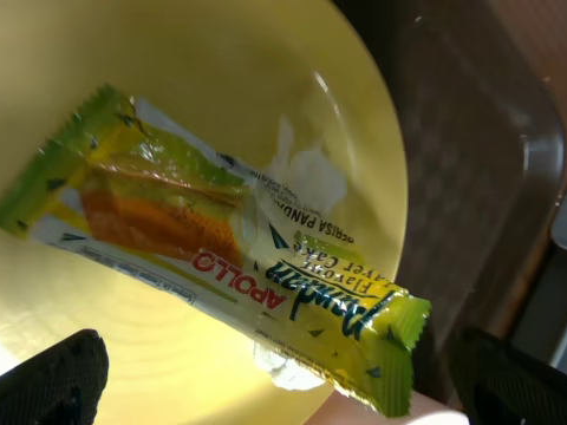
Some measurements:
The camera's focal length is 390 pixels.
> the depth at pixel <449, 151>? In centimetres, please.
19.4 cm
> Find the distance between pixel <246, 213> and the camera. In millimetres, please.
118 mm
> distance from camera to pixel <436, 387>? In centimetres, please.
24.5 cm
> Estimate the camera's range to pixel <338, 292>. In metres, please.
0.121 m
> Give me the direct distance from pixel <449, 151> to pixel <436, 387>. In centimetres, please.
15.1 cm
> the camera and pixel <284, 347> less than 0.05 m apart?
no
